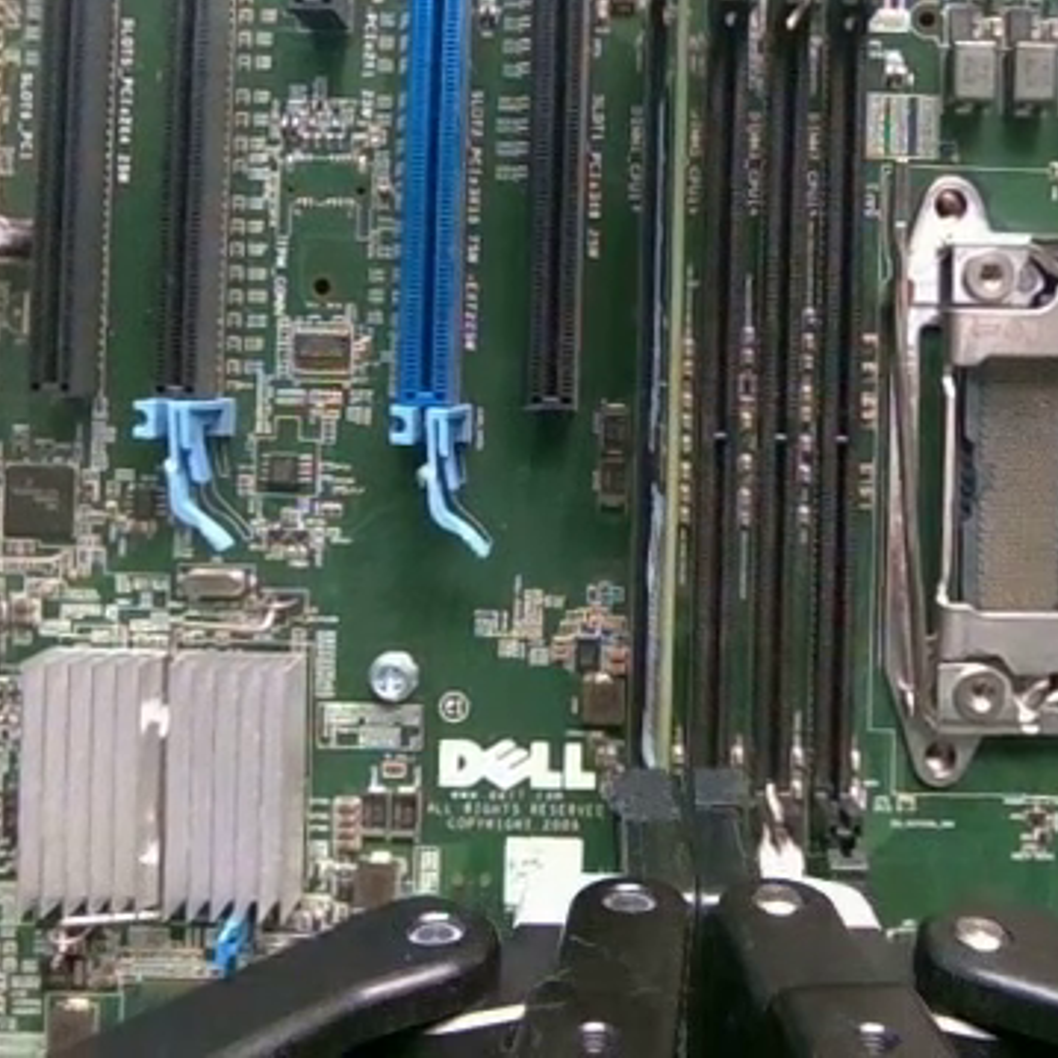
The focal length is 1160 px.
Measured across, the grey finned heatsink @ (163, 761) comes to 4.6 cm.
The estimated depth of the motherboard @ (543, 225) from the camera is 19.7 cm.
